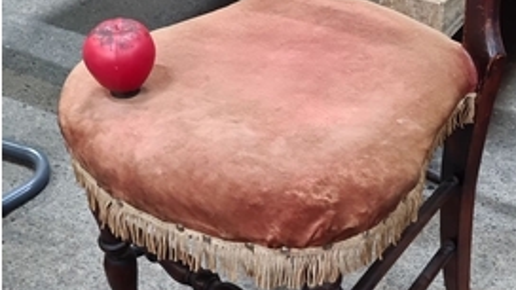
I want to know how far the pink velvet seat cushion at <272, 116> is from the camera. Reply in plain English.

The depth at the pink velvet seat cushion at <272, 116> is 1.23 m.

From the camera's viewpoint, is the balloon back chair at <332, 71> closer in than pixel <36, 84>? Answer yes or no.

yes

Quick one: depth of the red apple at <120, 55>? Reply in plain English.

The red apple at <120, 55> appears at a camera distance of 1.22 m.

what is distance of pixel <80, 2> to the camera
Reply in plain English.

As far as I can tell, pixel <80, 2> is 2.53 m from the camera.

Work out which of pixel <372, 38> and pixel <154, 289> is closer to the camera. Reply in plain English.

Of pixel <372, 38> and pixel <154, 289>, the shallower in depth is pixel <372, 38>.

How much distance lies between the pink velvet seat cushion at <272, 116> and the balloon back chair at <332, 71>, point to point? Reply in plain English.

Straight-line distance, the pink velvet seat cushion at <272, 116> to the balloon back chair at <332, 71>: 0.10 m.

